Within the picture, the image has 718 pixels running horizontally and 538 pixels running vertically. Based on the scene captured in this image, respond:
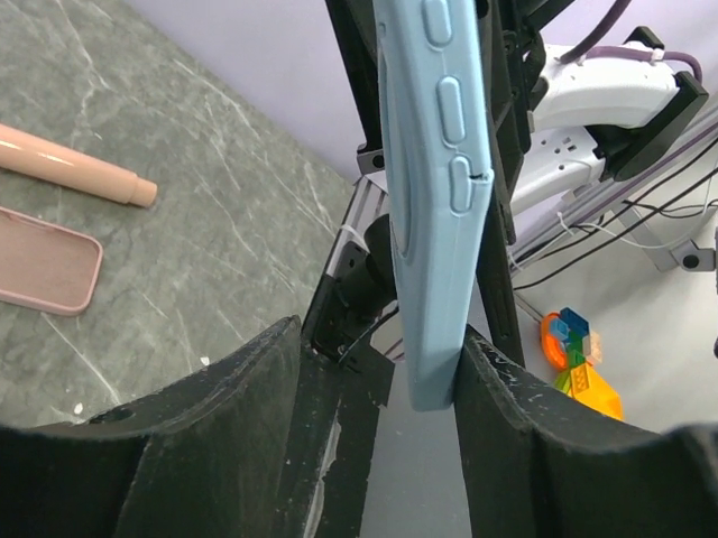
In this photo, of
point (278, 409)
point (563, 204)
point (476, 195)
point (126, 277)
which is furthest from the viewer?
point (563, 204)

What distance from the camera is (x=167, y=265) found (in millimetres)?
475

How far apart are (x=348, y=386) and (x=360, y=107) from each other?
1.205ft

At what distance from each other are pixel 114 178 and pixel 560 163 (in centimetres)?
42.5

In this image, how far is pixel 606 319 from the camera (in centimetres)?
111.7

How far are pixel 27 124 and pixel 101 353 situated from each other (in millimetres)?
239

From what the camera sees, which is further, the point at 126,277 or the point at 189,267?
the point at 189,267

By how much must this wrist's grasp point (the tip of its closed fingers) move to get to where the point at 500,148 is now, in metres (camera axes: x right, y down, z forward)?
(0.053, -0.068, 0.046)

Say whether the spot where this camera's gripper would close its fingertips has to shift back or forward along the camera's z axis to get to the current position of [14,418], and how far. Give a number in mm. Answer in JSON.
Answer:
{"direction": "forward", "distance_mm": 180}

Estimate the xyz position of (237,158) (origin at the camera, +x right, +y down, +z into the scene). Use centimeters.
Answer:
(-15.6, -14.3, 64.0)

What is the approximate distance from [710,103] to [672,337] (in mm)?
673

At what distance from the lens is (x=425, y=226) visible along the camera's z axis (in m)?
0.097

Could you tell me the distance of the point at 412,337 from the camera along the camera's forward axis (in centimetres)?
12.0

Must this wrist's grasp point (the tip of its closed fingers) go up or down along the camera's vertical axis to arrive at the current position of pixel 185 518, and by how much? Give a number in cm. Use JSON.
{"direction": "down", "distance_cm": 1.8}

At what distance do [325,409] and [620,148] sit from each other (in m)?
0.389

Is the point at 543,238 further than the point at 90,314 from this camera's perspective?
Yes

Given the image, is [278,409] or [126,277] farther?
[126,277]

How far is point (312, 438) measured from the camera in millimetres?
458

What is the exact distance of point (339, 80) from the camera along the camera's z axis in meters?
0.731

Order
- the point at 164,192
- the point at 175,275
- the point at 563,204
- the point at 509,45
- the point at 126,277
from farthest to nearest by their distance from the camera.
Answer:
the point at 563,204 > the point at 164,192 > the point at 175,275 > the point at 126,277 > the point at 509,45

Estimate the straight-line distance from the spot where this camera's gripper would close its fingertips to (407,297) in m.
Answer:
0.033

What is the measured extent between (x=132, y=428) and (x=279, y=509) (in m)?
0.371

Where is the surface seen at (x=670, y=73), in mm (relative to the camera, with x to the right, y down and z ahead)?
(270, -170, 398)

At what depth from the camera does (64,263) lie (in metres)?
0.408

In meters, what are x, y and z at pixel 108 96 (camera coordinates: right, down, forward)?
(-0.276, -0.191, 0.555)

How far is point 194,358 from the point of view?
435mm

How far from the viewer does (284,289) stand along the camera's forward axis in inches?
21.77
